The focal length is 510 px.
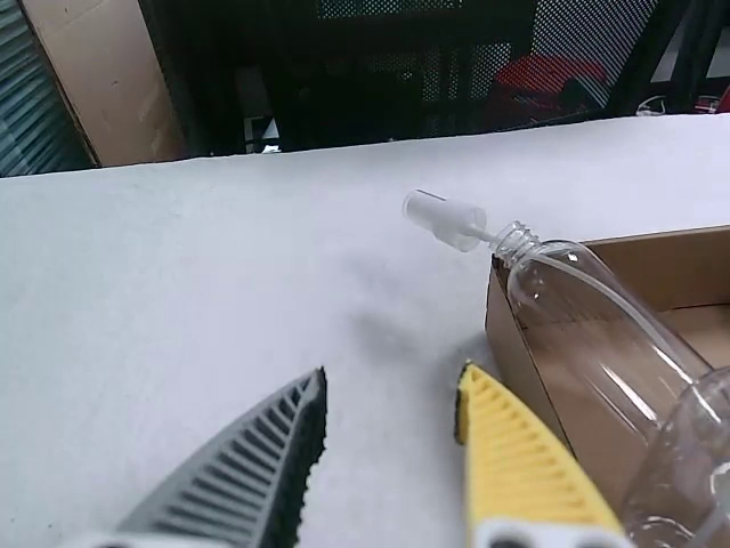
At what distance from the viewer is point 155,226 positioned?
15.77 inches

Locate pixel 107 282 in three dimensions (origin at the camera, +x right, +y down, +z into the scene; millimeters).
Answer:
(-175, 5, 351)

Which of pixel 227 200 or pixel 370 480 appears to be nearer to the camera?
pixel 370 480

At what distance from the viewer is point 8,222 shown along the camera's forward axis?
16.66 inches

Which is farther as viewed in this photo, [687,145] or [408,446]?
[687,145]

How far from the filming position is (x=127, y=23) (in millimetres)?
1251

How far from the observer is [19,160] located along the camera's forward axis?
977 millimetres

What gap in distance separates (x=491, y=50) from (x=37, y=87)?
34.99 inches

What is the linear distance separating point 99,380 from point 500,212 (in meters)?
0.28

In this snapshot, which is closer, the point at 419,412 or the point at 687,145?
the point at 419,412

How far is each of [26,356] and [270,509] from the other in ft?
0.94

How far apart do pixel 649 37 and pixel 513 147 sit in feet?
1.03

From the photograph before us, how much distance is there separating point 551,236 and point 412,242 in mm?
93

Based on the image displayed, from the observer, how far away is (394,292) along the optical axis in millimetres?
318

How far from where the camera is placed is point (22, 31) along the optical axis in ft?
3.17

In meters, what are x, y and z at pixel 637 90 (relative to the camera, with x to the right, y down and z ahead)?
(0.343, -0.234, 0.655)

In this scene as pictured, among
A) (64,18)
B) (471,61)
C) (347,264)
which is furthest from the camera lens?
(64,18)

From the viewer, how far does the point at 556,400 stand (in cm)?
25.2

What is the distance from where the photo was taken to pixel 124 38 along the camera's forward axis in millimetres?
1243

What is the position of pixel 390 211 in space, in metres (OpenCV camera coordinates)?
(0.018, -0.048, 0.390)

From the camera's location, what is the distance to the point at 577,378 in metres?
0.26

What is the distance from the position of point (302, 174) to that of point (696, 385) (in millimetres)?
324

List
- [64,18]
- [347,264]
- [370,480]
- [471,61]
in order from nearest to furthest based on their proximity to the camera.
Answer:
[370,480] → [347,264] → [471,61] → [64,18]
